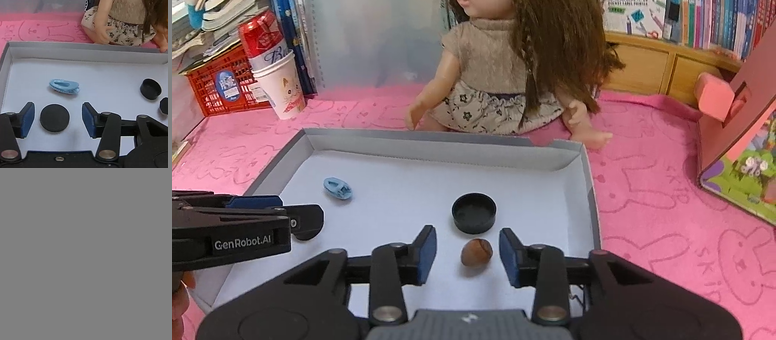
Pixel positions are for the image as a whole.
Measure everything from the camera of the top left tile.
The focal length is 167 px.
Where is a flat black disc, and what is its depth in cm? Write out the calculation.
Position in the image: (54, 118)
Opposite edges: (39, 118), (69, 118)
Size in the image = 69 - 39 = 30 px
Actual size: about 3.4 cm
Distance from the camera = focal length * actual size / size in the image = 167 * 3.4 / 30 = 18.9 cm
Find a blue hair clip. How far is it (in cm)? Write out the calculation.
Position in the image: (64, 86)
Opposite edges: (49, 84), (79, 89)
Size in the image = sqrt((79 - 49)^2 + (89 - 84)^2) = 30 px
Actual size: about 3.9 cm
Distance from the camera = focal length * actual size / size in the image = 167 * 3.9 / 30 = 21.7 cm
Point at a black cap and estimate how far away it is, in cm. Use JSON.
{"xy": [150, 89], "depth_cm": 21.6}
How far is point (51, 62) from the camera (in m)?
0.249
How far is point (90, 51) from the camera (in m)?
0.248
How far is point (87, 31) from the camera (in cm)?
29.6
